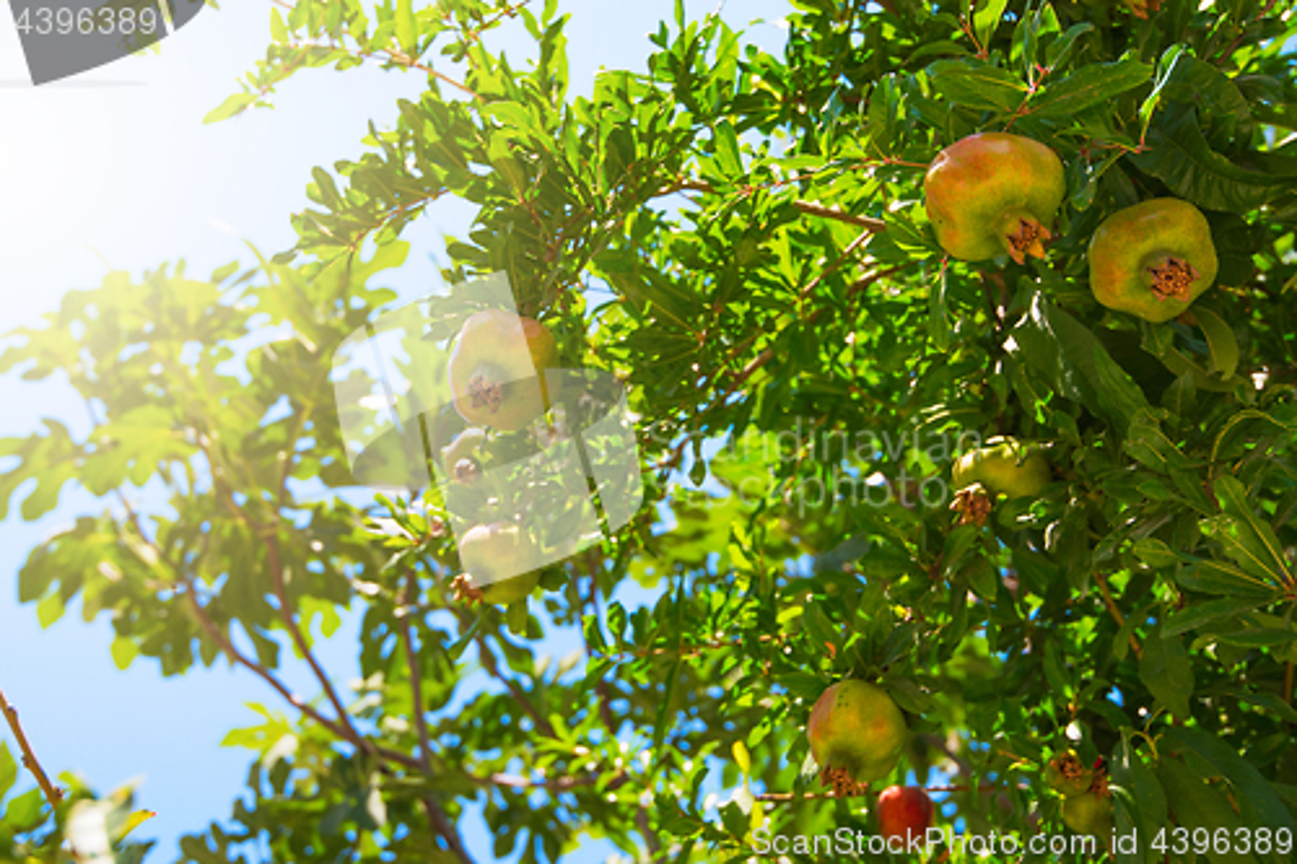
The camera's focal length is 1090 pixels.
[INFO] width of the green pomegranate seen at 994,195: 7.5 cm
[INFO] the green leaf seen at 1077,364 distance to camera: 64.6 cm
